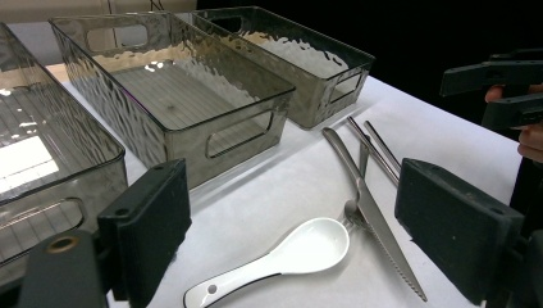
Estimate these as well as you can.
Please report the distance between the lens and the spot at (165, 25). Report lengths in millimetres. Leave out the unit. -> 415
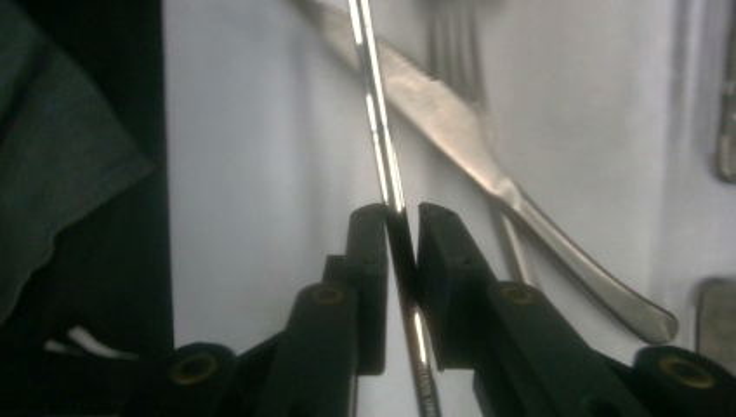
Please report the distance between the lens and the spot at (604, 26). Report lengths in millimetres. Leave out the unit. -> 168
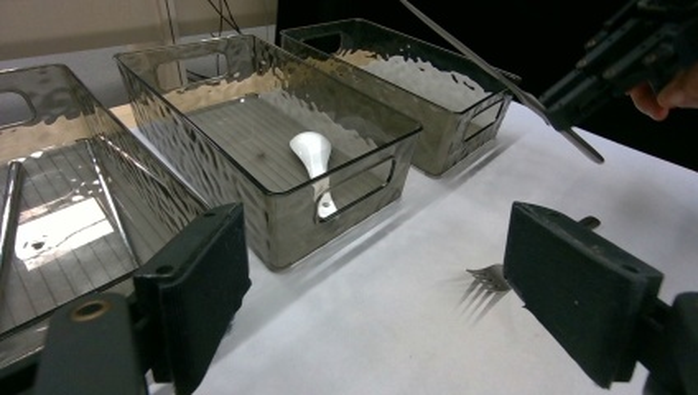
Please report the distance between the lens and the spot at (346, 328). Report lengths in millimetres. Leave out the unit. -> 234
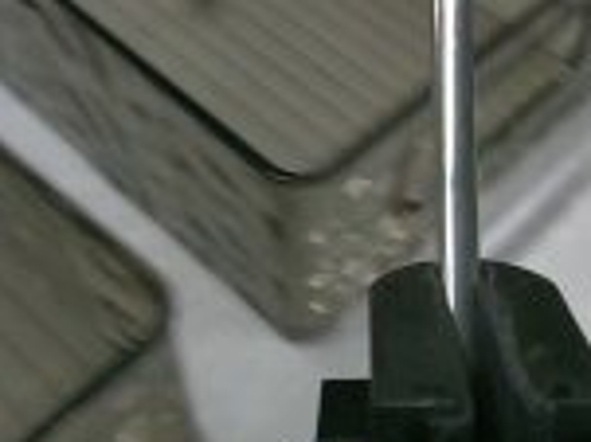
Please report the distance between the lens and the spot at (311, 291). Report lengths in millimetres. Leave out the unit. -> 220
